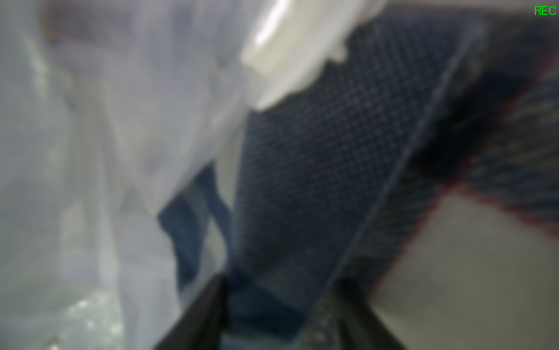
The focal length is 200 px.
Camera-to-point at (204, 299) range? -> About 3.0 inches.
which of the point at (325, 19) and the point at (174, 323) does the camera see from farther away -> The point at (174, 323).
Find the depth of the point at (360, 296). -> About 3.0 inches.
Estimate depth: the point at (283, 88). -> About 2.6 inches.
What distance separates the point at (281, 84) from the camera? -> About 2.6 inches.
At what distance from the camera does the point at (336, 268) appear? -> About 2.9 inches.
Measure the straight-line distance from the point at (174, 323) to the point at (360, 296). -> About 7.4 inches.
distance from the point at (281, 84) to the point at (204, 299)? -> About 3.1 inches.
